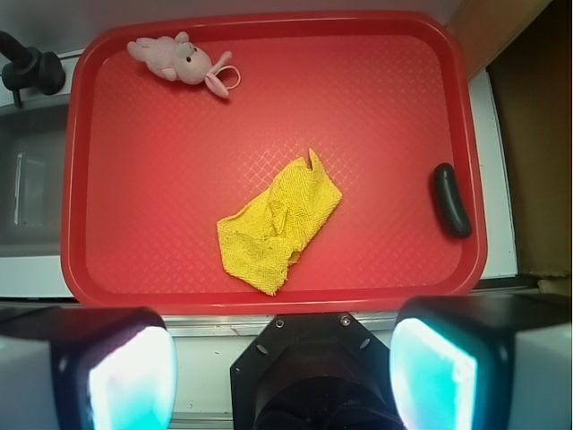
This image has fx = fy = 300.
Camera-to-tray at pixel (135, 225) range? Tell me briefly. The camera is 29.3 centimetres from the tray at pixel (135, 225).
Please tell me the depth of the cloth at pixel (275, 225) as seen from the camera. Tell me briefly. Roughly 27.2 centimetres.
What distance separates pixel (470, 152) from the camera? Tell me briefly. I'd estimate 27.8 centimetres.
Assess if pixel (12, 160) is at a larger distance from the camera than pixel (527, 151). Yes.
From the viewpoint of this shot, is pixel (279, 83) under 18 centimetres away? No.
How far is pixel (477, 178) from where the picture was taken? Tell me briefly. The camera is 27.5 centimetres from pixel (477, 178).
